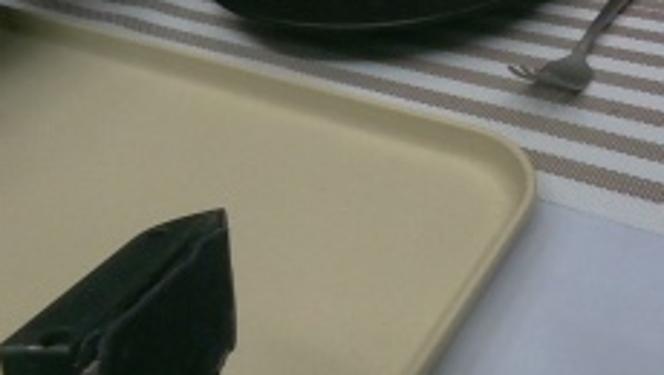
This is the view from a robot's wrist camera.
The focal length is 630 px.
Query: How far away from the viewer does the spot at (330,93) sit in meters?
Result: 0.263
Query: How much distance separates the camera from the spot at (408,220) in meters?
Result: 0.214
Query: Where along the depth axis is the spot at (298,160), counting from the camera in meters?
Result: 0.250
